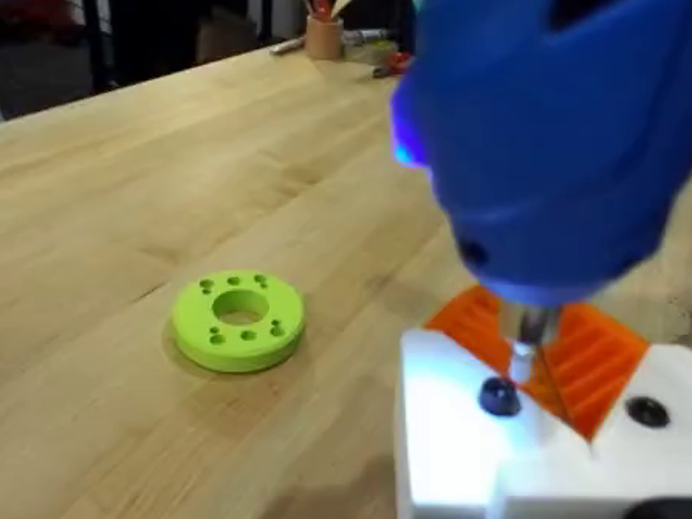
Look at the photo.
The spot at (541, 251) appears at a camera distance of 84 mm.
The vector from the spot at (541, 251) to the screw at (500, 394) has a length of 24 mm.
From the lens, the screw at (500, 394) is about 91 mm away.
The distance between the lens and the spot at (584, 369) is 110 mm.
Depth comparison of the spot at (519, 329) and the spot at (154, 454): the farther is the spot at (154, 454).
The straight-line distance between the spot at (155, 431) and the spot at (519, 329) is 275 mm.
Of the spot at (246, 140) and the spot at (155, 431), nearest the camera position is the spot at (155, 431).
